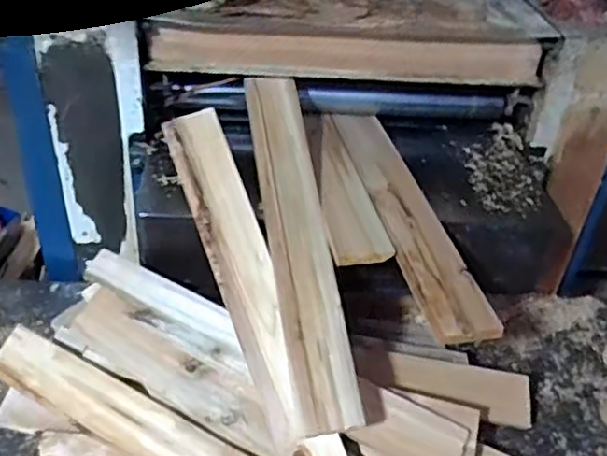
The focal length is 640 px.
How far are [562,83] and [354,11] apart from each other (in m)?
0.300

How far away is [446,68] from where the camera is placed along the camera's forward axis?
0.864 meters

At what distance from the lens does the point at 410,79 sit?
0.896 meters

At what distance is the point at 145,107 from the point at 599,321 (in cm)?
78.4

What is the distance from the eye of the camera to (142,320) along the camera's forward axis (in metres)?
0.753

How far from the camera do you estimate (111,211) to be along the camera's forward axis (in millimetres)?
964

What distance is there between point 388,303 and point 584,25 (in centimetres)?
48.6

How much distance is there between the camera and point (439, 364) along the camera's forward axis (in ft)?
2.784

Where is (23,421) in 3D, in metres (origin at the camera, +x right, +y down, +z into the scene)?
(-0.336, 0.233, 0.769)

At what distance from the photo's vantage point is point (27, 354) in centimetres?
77.0

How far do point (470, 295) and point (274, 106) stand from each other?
0.361 m

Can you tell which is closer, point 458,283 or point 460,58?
point 458,283

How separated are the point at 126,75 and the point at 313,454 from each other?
523 mm

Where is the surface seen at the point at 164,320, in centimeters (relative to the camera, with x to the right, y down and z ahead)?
(-16.3, 10.9, 75.3)

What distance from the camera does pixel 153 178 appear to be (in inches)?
32.60

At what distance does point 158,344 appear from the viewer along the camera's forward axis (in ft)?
2.456

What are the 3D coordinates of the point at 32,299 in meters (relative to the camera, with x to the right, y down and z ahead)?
(-0.419, 0.110, 0.990)

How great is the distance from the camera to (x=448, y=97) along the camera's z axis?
93.8 centimetres

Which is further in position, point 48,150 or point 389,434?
point 48,150

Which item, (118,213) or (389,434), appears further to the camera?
(118,213)

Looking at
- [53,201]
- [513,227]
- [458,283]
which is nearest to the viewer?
[458,283]

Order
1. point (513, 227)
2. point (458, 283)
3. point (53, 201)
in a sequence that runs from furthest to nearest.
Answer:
point (53, 201) → point (513, 227) → point (458, 283)

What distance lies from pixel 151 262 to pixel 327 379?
280 millimetres
